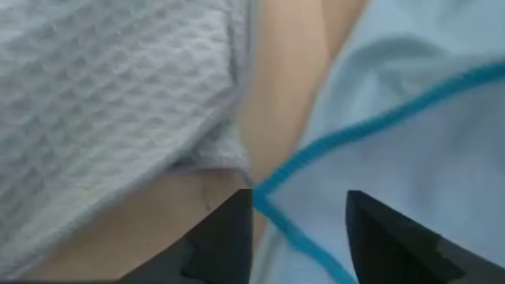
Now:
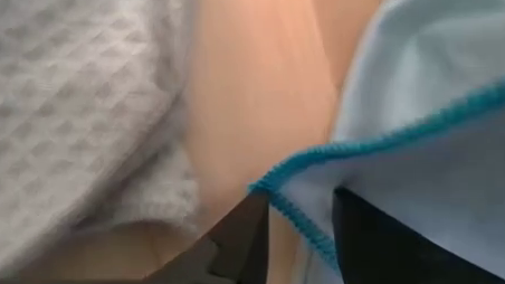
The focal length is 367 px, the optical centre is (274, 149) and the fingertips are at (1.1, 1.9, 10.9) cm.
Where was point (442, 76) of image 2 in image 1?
[395, 99]
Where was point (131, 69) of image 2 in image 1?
[213, 59]
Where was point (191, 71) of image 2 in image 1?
[249, 68]
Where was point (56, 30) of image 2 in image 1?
[163, 24]
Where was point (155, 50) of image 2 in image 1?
[228, 50]
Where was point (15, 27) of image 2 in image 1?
[141, 17]
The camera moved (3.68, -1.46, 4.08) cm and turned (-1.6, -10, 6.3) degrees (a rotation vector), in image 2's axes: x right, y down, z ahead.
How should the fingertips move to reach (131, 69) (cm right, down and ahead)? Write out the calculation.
Same point in image 1: (213, 59)
Lens distortion: small
Without the rotation = (213, 59) rotated by (1.6, 10, -6.3) degrees = (267, 53)
Shift in x = 267 - 131 = 136 px
Pixels from centre = 267 - 274 = -7 px
Depth = (focal length * move right - pixels from centre * move ahead) / shift = (367 * 3.68 - (-7) * 4.08) / 136 = (1350.56 - (-28.56)) / 136 = 1379.12 / 136 = 10.1 cm
Right of the camera = (x - centre x) * depth / focal length = (131 - 274) * 10.1 / 367 = -3.9 cm
Down from the camera = (y - centre y) * depth / focal length = (69 - 149) * 10.1 / 367 = -2.2 cm
Offset = (right, down, depth) - fingertips = (-3.9, -2.2, 10.1) - (1.1, 1.9, 10.9) = (-5.0, -4.1, -0.8) cm
Would closing now pinch that exact spot? no
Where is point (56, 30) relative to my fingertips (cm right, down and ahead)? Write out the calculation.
Same point in image 1: (163, 24)
Lens distortion: small
Without the rotation = (163, 24) rotated by (1.6, 10, -6.3) degrees = (216, 27)
Shift in x = 216 - 56 = 160 px
Pixels from centre = 216 - 274 = -58 px
Depth = (focal length * move right - pixels from centre * move ahead) / shift = (367 * 3.68 - (-58) * 4.08) / 160 = (1350.56 - (-236.64)) / 160 = 1587.2 / 160 = 9.9 cm
Right of the camera = (x - centre x) * depth / focal length = (56 - 274) * 9.9 / 367 = -5.9 cm
Down from the camera = (y - centre y) * depth / focal length = (30 - 149) * 9.9 / 367 = -3.2 cm
Offset = (right, down, depth) - fingertips = (-5.9, -3.2, 9.9) - (1.1, 1.9, 10.9) = (-7.0, -5.1, -1.0) cm
Would closing now pinch that exact spot? no
